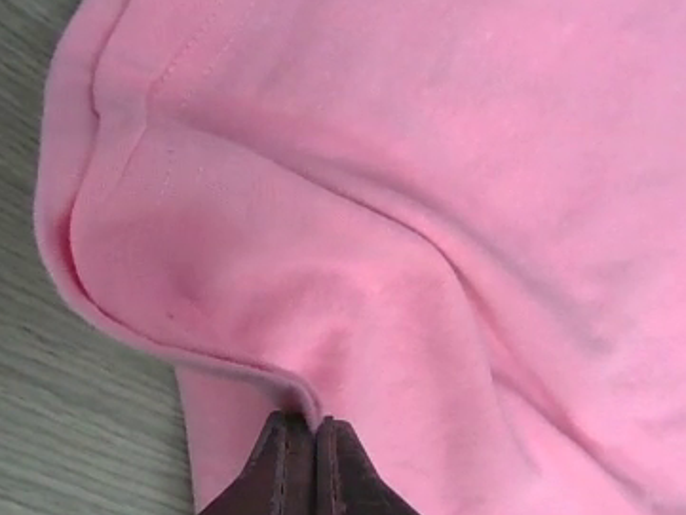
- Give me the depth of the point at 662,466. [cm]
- About 26.7 cm.
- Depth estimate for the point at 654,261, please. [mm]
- Somewhere near 237 mm.
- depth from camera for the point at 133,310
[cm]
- It's roughly 17.2 cm from the lens.
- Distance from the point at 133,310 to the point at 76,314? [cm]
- About 1.3 cm, straight-line.
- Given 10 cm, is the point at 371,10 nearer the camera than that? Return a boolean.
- false
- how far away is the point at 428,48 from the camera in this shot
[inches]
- It's 7.3 in away.
